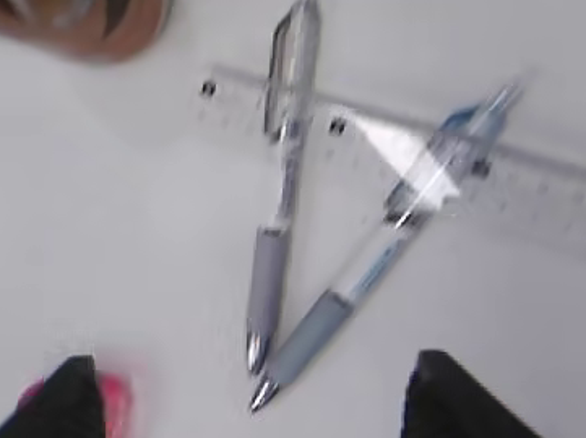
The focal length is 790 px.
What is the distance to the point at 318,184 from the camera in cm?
28.9

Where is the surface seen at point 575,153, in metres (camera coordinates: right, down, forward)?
(0.092, -0.022, 0.266)

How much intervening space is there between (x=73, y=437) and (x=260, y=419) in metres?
0.20

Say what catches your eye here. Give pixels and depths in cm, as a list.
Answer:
- pens (283, 210): 28.4 cm
- sharpener (117, 411): 30.2 cm

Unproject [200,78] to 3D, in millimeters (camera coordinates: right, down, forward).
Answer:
(-35, -53, 301)

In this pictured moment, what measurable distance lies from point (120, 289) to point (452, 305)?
126mm

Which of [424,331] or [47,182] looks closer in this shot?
[424,331]

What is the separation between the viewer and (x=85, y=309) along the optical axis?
1.030ft

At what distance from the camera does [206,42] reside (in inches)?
11.83

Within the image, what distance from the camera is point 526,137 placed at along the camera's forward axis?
0.27m

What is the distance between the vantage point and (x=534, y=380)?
0.27 m

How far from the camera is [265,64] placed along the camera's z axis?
0.29m

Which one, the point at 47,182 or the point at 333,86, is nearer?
the point at 333,86

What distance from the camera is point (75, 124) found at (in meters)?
0.32

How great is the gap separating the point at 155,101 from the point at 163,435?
129 mm

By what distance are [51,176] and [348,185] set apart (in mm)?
122

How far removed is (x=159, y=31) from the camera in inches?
12.00
